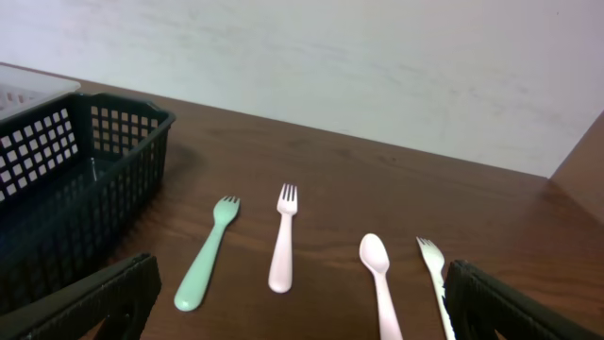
Please give distance of the spot at (187, 248) from the spot at (49, 239). I need it in inches. Round it. Spell it out.
five inches
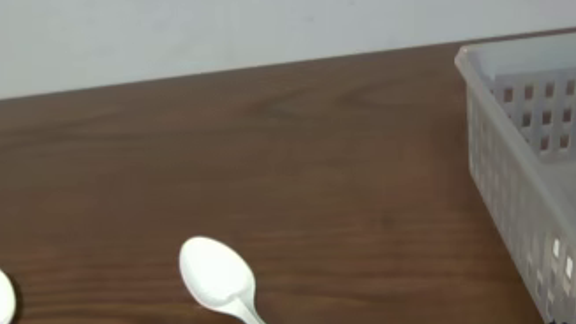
Please give distance of the spot at (476, 99) from the spot at (328, 148). I need it in inches. Round it. Spell it out.
six inches
